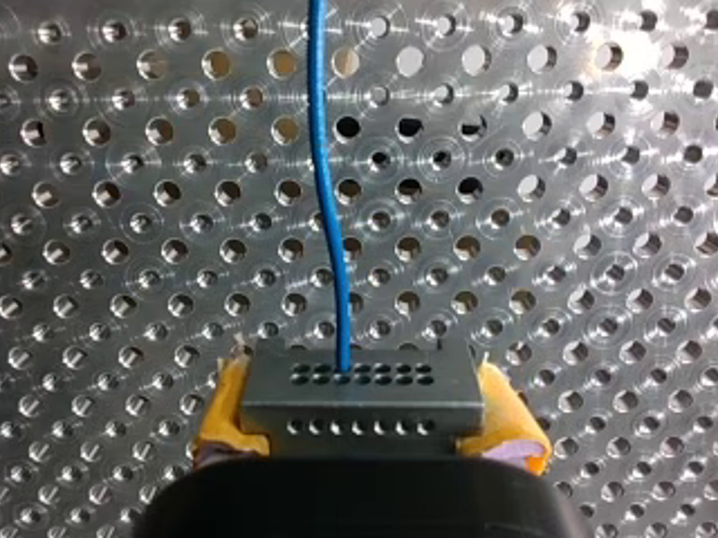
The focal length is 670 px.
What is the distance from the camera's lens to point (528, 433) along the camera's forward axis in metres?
0.11

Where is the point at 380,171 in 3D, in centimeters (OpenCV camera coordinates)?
(0.7, -3.2, 22.2)

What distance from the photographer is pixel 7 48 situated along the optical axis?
209mm

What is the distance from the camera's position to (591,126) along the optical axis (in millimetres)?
219

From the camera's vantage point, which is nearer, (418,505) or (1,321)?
(418,505)

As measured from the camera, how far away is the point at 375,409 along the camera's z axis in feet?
0.37

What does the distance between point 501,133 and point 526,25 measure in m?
0.03

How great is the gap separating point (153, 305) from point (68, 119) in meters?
0.07

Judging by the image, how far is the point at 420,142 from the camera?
21.9 centimetres

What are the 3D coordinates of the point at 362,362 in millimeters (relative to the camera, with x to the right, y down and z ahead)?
(1, 17, 124)

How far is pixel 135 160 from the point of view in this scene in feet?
0.73

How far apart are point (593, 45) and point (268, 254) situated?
0.401 ft

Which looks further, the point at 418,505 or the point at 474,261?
the point at 474,261

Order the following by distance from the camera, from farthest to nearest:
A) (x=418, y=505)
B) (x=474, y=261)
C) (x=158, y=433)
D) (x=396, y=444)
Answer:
(x=158, y=433)
(x=474, y=261)
(x=396, y=444)
(x=418, y=505)

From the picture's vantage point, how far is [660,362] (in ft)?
0.80

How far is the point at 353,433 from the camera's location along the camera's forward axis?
115 mm

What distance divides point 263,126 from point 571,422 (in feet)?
0.51

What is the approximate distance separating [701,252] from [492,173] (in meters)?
0.08

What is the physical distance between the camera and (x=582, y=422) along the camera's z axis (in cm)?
25.2

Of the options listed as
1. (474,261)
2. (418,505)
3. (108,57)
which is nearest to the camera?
(418,505)

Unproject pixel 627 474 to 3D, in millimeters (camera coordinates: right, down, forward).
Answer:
(103, 79, 260)
